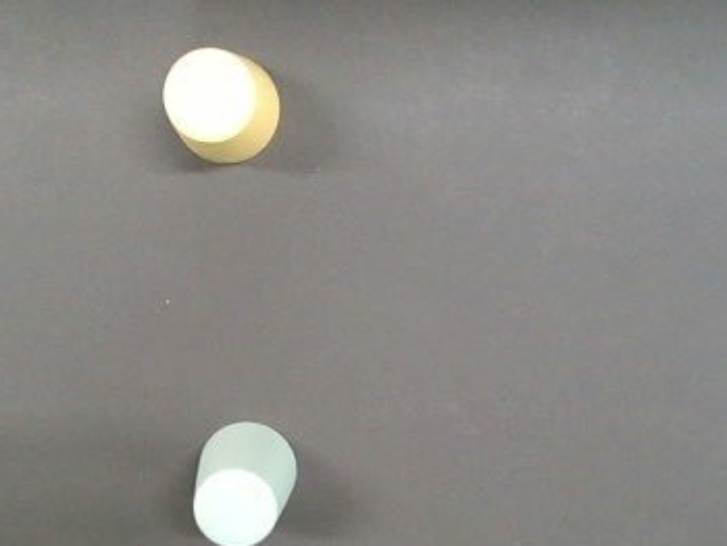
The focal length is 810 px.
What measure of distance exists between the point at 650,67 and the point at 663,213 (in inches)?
4.04

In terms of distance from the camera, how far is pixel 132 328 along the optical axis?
0.59 m

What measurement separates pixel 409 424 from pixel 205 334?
16.9cm

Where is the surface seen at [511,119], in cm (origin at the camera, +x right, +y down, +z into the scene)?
(10.4, -10.8, 59.4)

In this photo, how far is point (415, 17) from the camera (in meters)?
0.58

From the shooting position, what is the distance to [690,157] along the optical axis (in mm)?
602

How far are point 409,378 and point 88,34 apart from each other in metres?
0.34

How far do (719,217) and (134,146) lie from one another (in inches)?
16.78

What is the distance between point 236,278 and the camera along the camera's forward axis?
1.952 ft

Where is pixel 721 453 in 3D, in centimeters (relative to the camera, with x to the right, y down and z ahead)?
(27.0, 13.7, 62.3)

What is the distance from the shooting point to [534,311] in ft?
1.99

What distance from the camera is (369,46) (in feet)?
1.92

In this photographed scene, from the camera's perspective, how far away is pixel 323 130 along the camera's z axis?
23.17 inches

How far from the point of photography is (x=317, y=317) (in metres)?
0.60

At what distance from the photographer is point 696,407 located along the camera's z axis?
619 mm

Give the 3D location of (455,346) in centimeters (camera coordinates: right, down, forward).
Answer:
(6.7, 5.6, 60.7)

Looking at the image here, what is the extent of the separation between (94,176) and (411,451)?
0.31m

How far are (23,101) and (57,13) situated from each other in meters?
0.07
